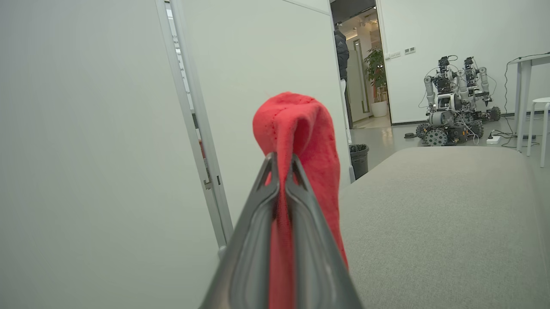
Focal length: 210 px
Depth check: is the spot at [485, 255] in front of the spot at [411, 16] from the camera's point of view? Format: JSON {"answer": true}
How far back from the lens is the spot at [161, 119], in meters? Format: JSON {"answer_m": 0.660}
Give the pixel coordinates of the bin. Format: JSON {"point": [359, 156]}
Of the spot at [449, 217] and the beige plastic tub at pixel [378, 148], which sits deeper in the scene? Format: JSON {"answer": null}
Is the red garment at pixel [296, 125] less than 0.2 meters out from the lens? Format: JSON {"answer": true}
